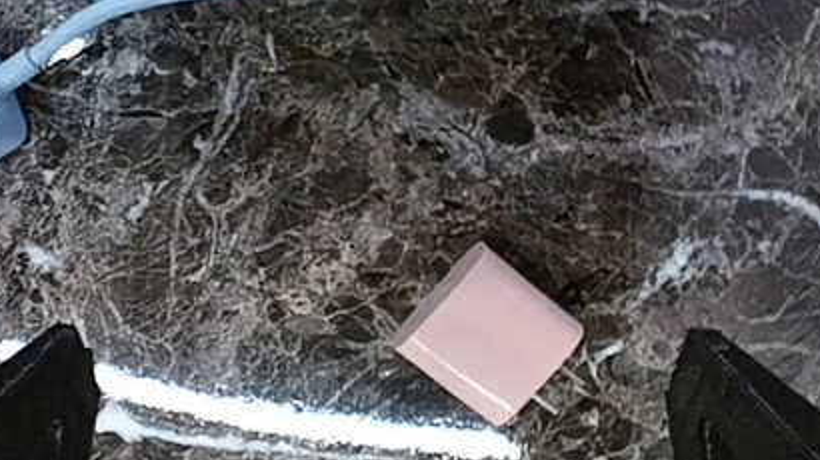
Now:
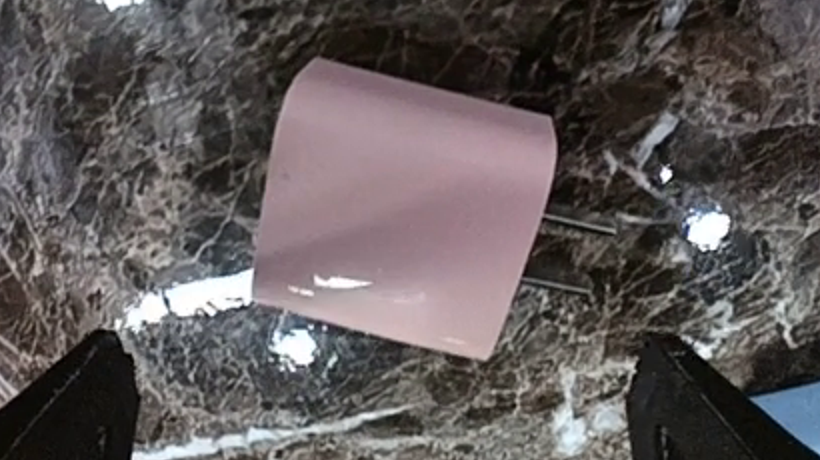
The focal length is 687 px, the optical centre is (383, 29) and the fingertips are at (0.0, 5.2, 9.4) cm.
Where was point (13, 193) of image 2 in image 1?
[215, 222]
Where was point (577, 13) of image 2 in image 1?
[602, 275]
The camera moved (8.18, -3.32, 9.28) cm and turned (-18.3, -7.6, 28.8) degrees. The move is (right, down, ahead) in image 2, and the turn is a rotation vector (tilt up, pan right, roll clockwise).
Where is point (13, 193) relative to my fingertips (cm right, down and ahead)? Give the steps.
Match in image 1: (215, 222)
Lens distortion: too large to triangulate
Depth ~ 14.5 cm
Right of the camera ~ -8.9 cm
Down from the camera ~ 3.9 cm
From the fingertips = (right, down, depth) - fingertips = (-8.9, 3.9, 14.5) - (0.0, 5.2, 9.4) = (-8.9, -1.3, 5.1) cm
Between the fingers? no
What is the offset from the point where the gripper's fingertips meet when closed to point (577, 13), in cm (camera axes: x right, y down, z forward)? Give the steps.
Match in image 1: (602, 275)
Lens distortion: too large to triangulate
Depth ~ 11.6 cm
Right of the camera = (x - centre x) * depth / focal length = (577 - 383) * 11.6 / 687 = 3.3 cm
Down from the camera = (y - centre y) * depth / focal length = (13 - 29) * 11.6 / 687 = -0.3 cm
From the fingertips = (right, down, depth) - fingertips = (3.3, -0.3, 11.6) - (0.0, 5.2, 9.4) = (3.3, -5.5, 2.2) cm
Between the fingers? no
